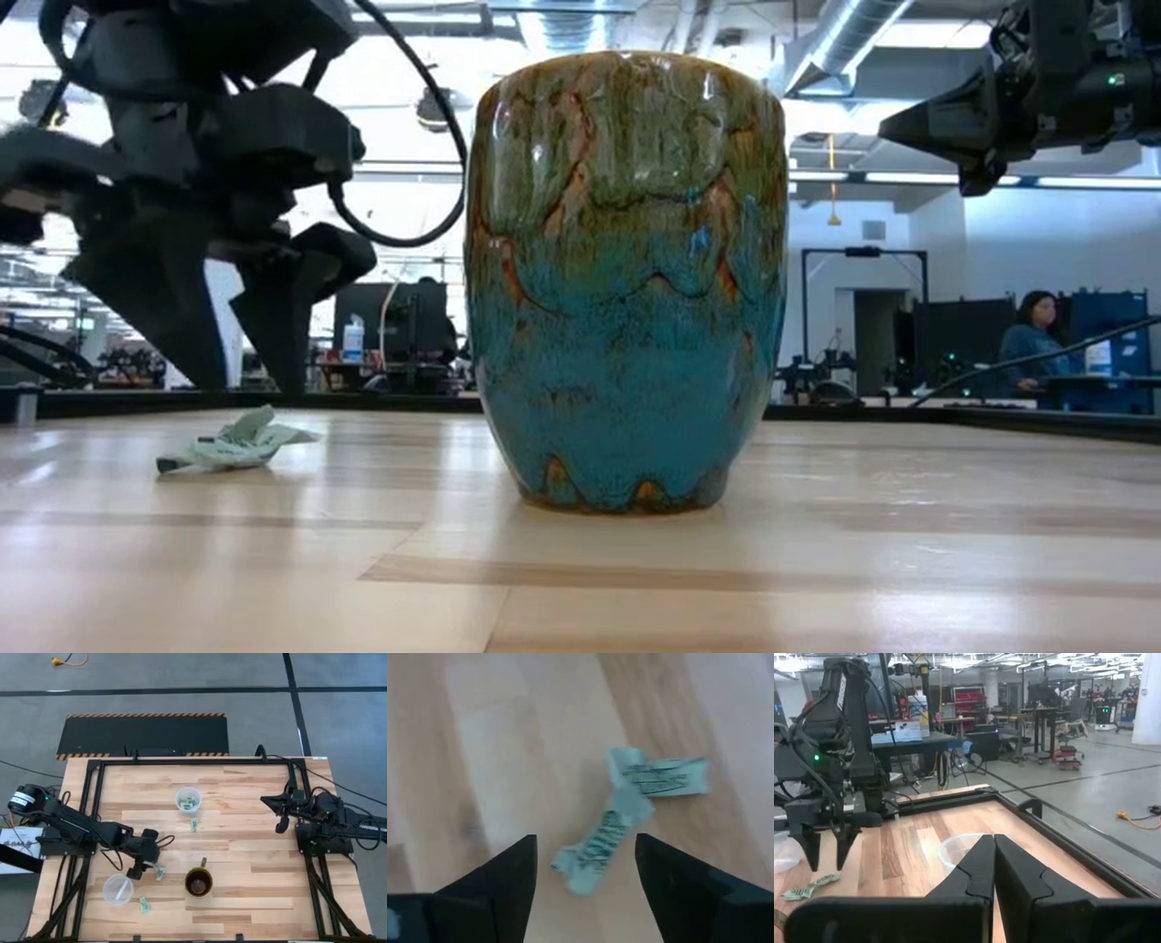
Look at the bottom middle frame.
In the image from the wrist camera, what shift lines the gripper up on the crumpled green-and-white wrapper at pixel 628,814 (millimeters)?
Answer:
21 right, 6 up
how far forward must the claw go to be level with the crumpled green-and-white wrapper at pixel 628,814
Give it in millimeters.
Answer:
20
